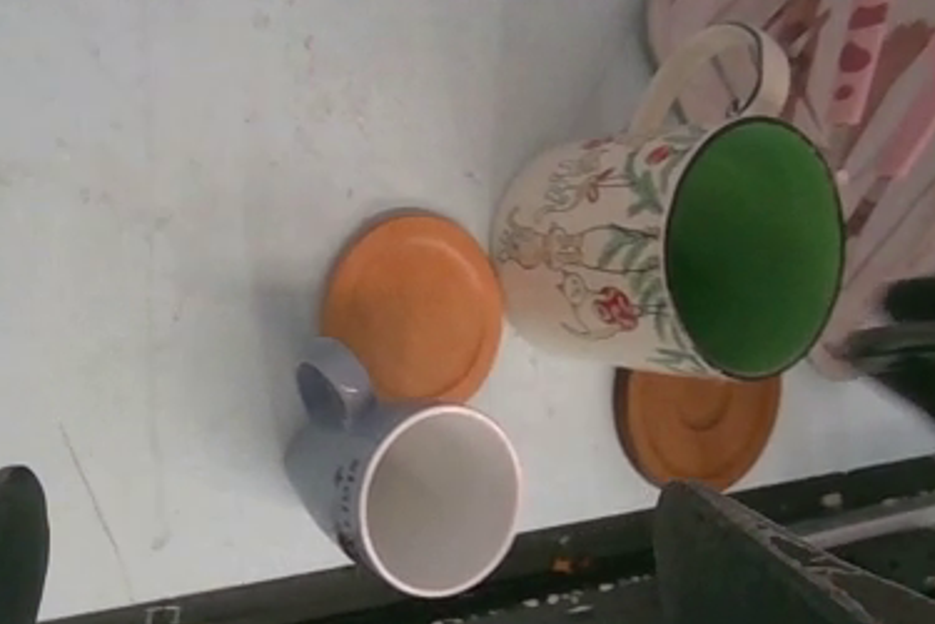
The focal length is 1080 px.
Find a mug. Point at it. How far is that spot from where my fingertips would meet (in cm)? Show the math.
Where the fingertips would meet: pixel (339, 507), depth ≈ 14.9 cm
Mug: pixel (405, 465), depth ≈ 40.7 cm
Forward = object depth − fingertip depth = 40.7 − 14.9 = 25.8 cm
Right of the fingertips ≈ 2.1 cm
Down from the fingertips ≈ 1.5 cm
Straight-line distance = √(forward² + right² + down²) = √(25.8² + 2.1² + 1.5²) = 25.9 cm
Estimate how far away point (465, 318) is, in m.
0.48
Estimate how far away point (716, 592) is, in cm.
12.7
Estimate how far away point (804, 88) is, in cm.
57.3
